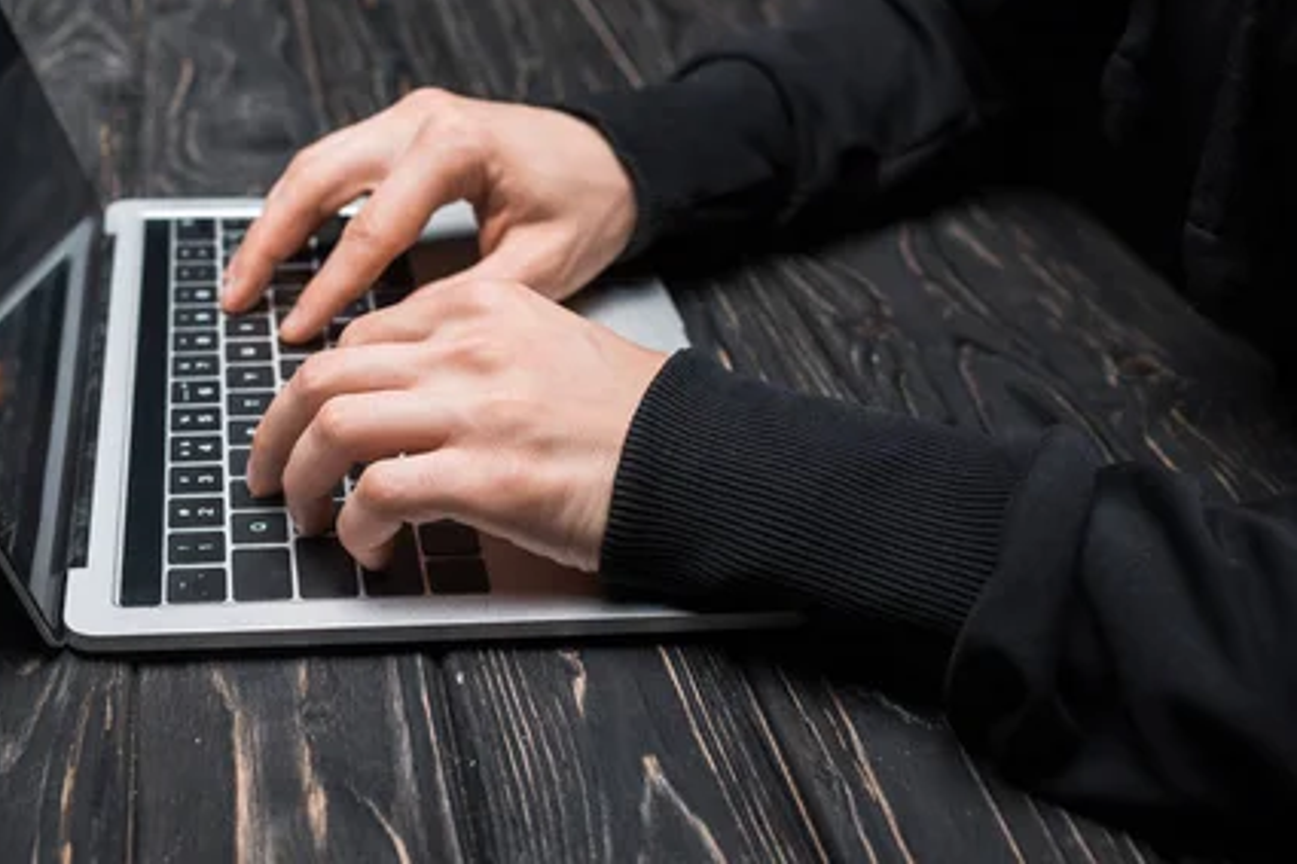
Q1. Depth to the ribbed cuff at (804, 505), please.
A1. about 70.3 centimetres

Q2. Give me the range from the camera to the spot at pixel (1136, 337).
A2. about 86.6 centimetres

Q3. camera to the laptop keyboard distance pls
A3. about 76.7 centimetres

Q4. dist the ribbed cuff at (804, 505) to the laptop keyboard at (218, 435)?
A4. about 17.9 centimetres

